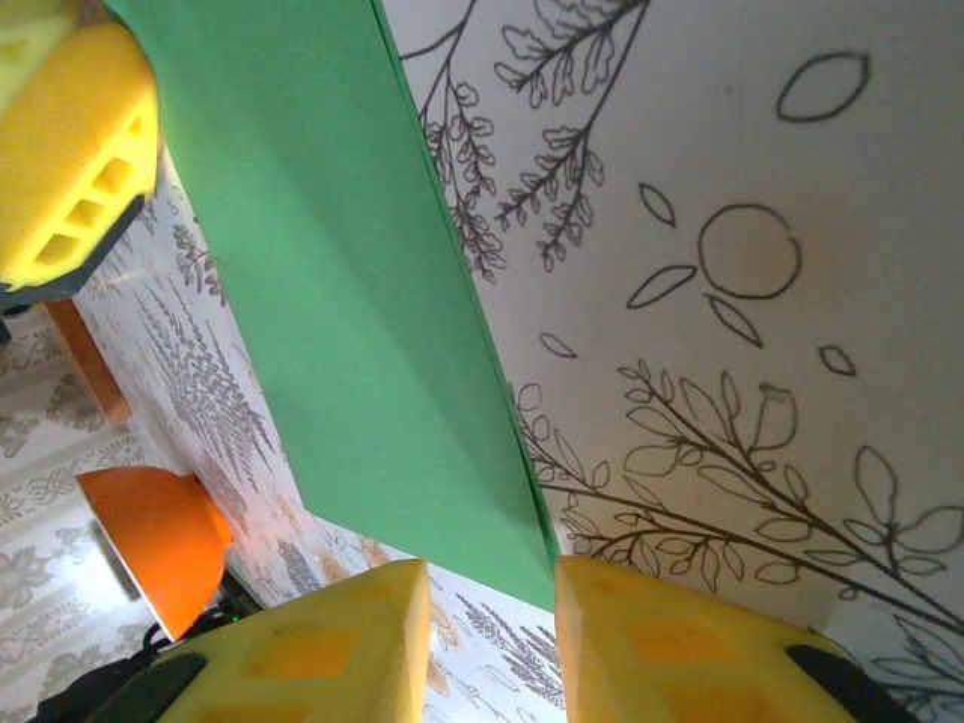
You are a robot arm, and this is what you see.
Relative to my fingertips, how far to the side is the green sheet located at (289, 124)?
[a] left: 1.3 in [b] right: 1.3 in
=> [a]
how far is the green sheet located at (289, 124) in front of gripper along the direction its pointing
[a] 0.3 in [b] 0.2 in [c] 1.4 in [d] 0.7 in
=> [c]
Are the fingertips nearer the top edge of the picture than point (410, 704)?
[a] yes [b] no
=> [a]
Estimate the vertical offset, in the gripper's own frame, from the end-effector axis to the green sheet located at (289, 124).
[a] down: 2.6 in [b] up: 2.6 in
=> [b]
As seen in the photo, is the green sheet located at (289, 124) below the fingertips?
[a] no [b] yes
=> [a]
